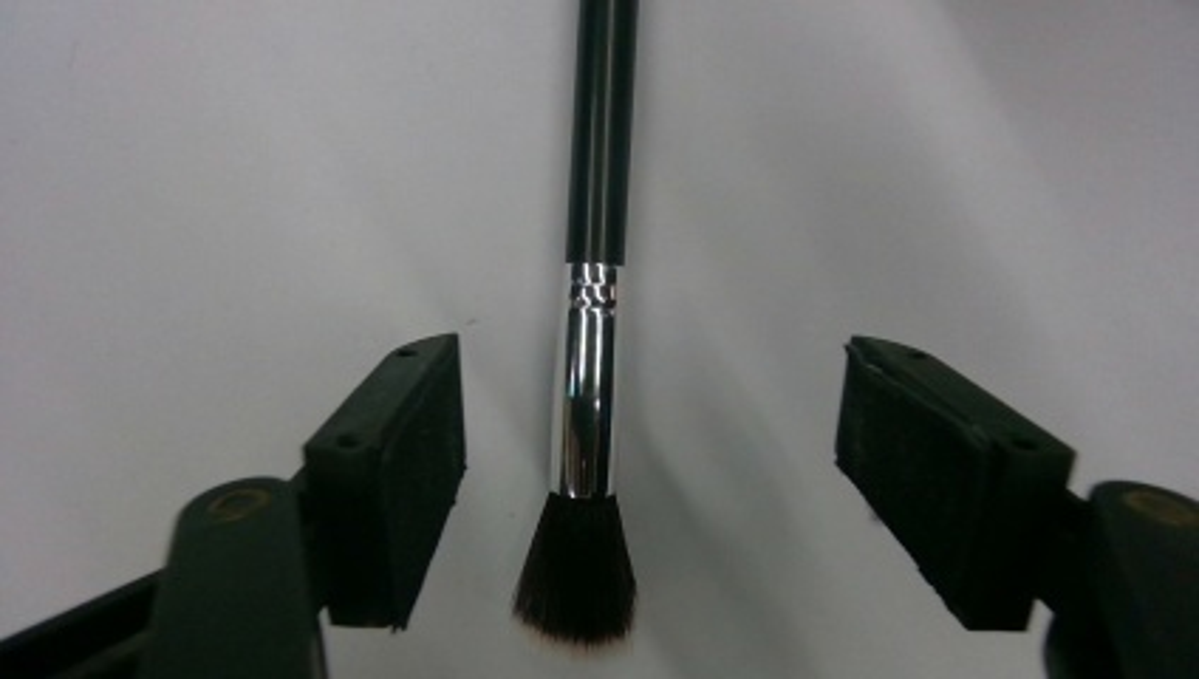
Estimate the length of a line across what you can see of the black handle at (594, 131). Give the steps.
Real size ≈ 1.1 cm
Opposite edges: (575, 130), (629, 133)
Size in the image = √((629 − 575)² + (133 − 130)²) = 54 px
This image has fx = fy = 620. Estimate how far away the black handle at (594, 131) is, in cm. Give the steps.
Distance = focal length × real size / size in the image = 620 × 1.1 / 54 = 12.6 cm
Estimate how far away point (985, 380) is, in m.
0.13
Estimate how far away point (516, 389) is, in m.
0.13
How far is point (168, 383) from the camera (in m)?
0.13
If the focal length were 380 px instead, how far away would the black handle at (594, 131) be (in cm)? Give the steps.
Distance = focal length × real size / size in the image = 380 × 1.1 / 54 = 7.7 cm
